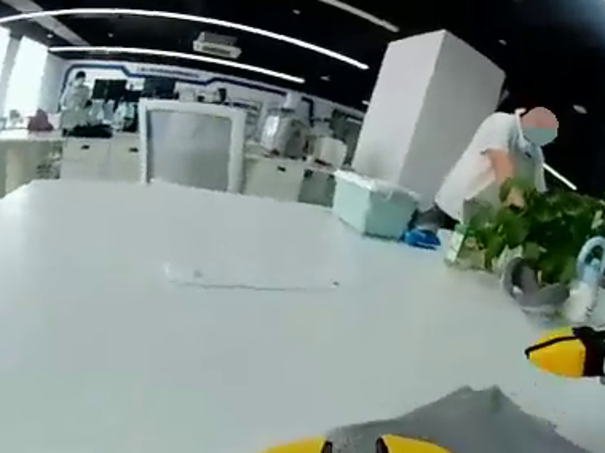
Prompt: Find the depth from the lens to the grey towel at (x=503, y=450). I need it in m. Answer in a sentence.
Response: That's 0.187 m.

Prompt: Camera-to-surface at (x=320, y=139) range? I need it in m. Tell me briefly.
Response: Depth: 3.519 m.

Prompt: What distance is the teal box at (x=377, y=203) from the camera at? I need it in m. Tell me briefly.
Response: Estimated at 0.826 m.

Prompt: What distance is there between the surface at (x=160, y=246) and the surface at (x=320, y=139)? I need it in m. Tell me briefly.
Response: Roughly 3.193 m in a straight line.

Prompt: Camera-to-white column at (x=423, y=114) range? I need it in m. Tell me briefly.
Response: About 3.076 m.

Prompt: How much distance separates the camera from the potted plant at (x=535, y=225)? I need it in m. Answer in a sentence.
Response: It's 0.619 m away.

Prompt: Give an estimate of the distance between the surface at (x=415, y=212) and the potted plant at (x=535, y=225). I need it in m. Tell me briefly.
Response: Roughly 0.331 m.

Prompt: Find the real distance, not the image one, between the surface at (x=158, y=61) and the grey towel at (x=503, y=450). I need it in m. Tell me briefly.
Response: approx 6.723 m

